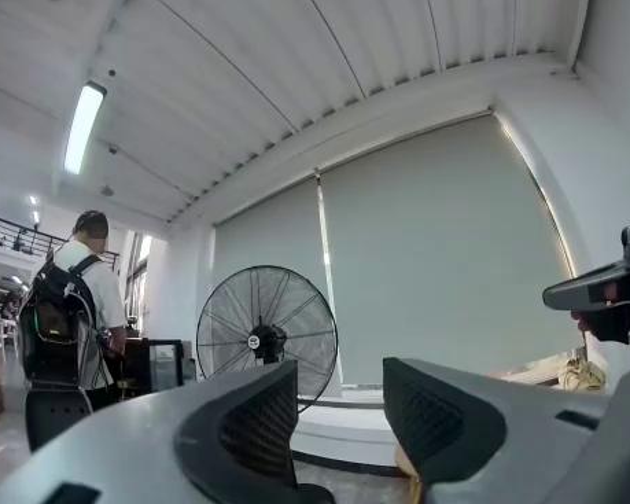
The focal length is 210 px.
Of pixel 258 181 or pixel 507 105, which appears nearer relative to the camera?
pixel 507 105

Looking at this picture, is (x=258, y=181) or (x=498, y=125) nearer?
(x=498, y=125)

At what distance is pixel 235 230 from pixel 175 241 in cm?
148.0

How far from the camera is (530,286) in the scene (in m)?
0.919

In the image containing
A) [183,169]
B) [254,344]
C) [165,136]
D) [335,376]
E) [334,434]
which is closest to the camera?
[254,344]

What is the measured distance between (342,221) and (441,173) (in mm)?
931

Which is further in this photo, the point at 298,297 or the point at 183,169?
the point at 183,169

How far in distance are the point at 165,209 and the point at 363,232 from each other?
10.255 ft

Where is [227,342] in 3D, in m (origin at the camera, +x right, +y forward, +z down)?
(-0.492, 1.059, 0.493)

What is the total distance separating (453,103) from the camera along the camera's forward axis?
1.355m

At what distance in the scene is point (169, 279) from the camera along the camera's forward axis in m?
3.052

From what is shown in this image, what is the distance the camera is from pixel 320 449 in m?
1.188

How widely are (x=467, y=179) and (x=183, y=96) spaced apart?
2480 millimetres

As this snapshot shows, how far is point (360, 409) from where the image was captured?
1.349m

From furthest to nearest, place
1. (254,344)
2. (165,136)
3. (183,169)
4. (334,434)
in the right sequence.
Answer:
(183,169), (165,136), (334,434), (254,344)

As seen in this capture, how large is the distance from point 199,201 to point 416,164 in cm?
286.3

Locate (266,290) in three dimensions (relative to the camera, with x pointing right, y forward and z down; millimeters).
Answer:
(-258, 1091, 203)

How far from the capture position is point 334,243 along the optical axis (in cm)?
180.4

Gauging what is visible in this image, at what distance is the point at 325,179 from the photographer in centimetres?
205.9

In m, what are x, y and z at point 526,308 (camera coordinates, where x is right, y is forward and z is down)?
(1.335, 0.904, 0.356)

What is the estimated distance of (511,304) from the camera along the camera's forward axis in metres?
0.967

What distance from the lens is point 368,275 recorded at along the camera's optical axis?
1.562m

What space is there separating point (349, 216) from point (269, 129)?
123.5 centimetres
